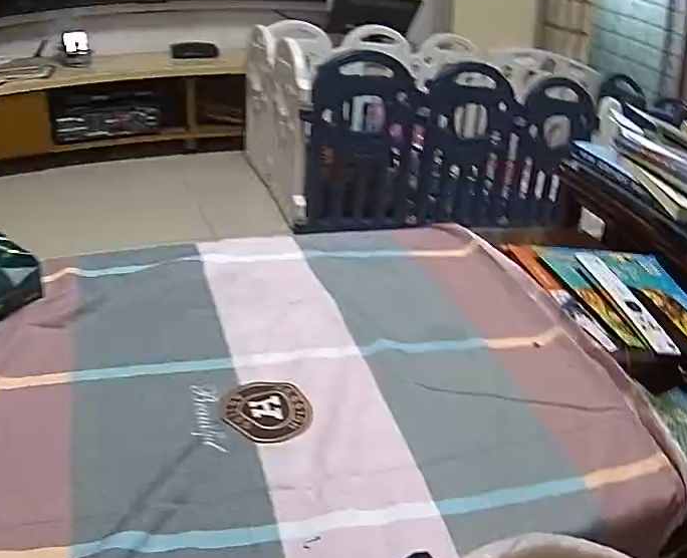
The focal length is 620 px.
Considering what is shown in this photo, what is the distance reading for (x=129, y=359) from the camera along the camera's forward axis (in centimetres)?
57.3

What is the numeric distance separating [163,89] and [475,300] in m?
2.07

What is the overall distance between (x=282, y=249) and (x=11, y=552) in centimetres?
53.7

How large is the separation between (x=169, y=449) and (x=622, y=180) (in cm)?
88.3

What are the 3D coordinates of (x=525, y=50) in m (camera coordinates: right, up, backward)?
(0.961, 1.122, -2.829)

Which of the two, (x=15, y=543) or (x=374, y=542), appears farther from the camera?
(x=374, y=542)

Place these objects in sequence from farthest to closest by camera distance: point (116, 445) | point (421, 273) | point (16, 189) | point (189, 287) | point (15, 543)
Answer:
1. point (16, 189)
2. point (421, 273)
3. point (189, 287)
4. point (116, 445)
5. point (15, 543)

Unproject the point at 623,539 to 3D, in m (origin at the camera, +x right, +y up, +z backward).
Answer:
(0.276, -0.214, -0.495)

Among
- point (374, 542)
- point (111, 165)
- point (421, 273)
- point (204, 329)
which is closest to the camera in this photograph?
point (374, 542)

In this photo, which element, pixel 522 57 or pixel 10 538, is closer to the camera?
pixel 10 538

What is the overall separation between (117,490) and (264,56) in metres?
1.94

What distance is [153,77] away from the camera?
240.4 centimetres

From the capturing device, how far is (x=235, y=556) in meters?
0.40

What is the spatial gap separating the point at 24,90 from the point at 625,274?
2173mm

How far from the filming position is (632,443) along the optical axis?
574mm

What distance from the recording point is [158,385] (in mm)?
545

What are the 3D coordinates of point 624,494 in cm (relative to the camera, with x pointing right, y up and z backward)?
(27.6, -17.8, -51.3)

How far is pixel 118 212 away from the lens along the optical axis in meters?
2.05

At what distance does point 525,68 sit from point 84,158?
210.3cm

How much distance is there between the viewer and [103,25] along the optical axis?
99.76 inches

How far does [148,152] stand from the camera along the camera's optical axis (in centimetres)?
256.4

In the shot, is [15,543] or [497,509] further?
[497,509]

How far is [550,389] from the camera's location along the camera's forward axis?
2.066 feet
